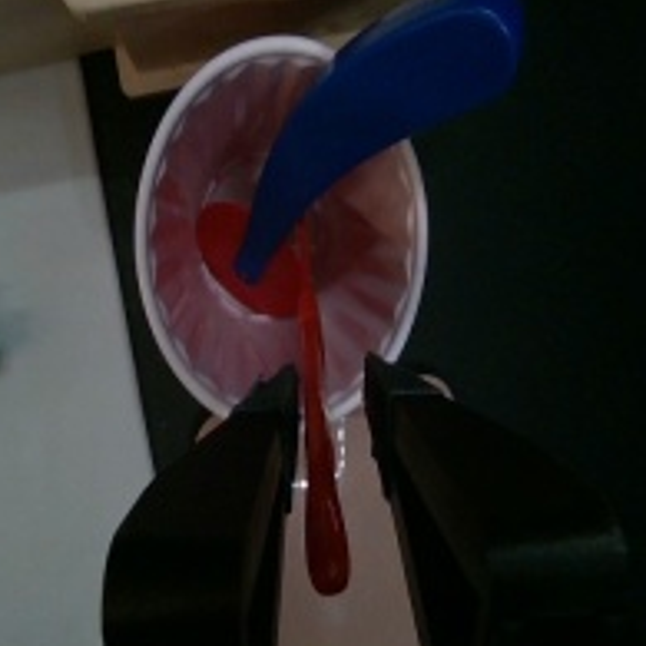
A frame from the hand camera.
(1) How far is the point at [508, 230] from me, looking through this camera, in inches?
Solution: Roughly 11.7 in
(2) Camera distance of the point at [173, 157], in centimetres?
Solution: Roughly 16.9 cm
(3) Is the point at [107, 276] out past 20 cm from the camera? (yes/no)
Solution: Yes
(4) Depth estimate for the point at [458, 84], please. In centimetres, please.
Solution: Roughly 13.4 cm
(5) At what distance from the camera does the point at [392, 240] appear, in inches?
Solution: Roughly 7.4 in
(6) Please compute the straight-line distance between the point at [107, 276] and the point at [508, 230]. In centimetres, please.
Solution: Roughly 21.7 cm
